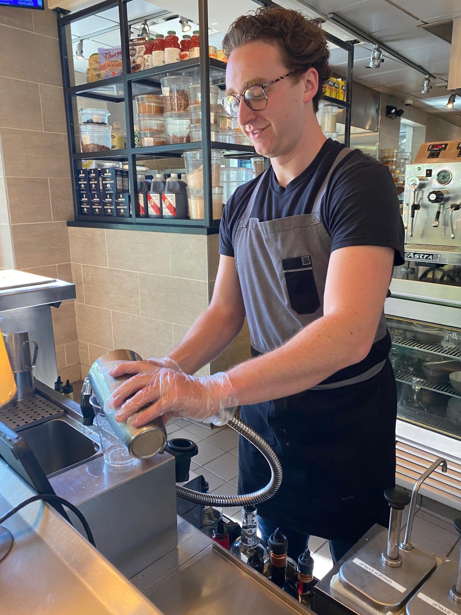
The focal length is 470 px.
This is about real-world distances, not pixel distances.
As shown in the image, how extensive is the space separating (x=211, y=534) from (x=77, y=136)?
2.99 m

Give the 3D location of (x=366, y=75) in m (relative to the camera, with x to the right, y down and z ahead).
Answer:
(1.57, -2.68, 5.41)

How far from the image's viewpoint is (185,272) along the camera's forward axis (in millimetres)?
2803

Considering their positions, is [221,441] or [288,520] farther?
[221,441]

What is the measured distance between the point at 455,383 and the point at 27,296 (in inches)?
78.4

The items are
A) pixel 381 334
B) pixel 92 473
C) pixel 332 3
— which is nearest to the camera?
pixel 92 473

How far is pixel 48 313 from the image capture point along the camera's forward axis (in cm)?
146

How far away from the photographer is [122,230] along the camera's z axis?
308cm

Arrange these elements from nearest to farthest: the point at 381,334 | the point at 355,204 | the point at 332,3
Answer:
the point at 355,204 < the point at 381,334 < the point at 332,3

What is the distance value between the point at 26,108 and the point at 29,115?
0.04m

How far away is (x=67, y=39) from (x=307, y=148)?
2775 millimetres

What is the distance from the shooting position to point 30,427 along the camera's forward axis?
1.14 meters

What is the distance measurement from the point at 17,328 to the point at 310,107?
3.44ft

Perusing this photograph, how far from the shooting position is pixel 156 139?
2.85 m

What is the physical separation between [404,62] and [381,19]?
136 cm

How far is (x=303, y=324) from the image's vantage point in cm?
113

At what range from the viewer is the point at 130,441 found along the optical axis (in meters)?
0.66

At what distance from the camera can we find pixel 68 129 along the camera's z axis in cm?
324

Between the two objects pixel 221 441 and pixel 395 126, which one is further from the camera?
pixel 395 126

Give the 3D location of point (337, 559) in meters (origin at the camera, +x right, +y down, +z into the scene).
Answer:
(0.31, 0.72, 1.34)

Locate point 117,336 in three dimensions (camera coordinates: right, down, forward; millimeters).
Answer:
(-802, 206, 3312)

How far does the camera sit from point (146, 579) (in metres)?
0.79

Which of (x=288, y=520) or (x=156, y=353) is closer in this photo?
(x=288, y=520)
